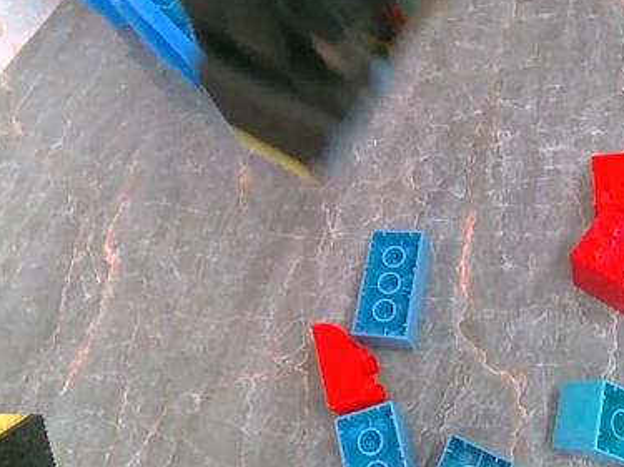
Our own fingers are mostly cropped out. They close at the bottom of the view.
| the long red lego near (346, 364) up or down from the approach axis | Down. |
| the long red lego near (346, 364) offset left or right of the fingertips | 11 millimeters to the left. |
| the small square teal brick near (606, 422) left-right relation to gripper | Right. |
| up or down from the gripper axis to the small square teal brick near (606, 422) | Down. |
